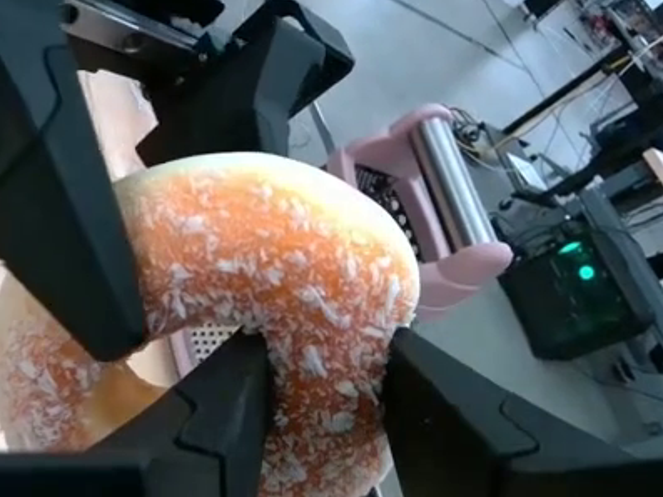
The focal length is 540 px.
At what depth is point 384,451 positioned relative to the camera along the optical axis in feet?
0.333

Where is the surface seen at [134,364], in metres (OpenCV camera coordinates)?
(-0.150, 0.088, 0.398)

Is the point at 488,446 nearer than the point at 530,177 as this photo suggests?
Yes

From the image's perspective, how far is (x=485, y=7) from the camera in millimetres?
5315

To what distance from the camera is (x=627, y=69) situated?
342.8 centimetres

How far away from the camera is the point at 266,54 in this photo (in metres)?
0.135

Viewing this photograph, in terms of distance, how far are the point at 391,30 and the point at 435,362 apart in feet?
13.228

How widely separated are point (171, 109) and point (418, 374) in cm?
10.8

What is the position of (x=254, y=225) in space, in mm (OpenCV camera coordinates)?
(-13, -4, 88)

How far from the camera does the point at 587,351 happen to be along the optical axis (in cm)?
275.0

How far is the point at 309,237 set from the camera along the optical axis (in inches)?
3.46

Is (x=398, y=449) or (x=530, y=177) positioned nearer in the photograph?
(x=398, y=449)

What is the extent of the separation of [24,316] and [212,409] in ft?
0.146

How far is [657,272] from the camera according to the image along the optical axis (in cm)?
323.3

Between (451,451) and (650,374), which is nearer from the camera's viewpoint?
(451,451)

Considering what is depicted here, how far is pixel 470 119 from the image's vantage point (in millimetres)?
3804

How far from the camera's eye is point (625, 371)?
3.203 metres

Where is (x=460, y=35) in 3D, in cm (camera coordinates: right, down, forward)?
(104.4, -175.6, 461.8)

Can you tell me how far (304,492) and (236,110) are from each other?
0.091m

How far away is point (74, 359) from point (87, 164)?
0.034 meters

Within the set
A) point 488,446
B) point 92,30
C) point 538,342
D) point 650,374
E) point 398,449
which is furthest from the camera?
point 650,374

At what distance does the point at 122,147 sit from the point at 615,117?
390.2 centimetres

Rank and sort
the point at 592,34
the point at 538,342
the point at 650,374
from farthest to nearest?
the point at 592,34, the point at 650,374, the point at 538,342
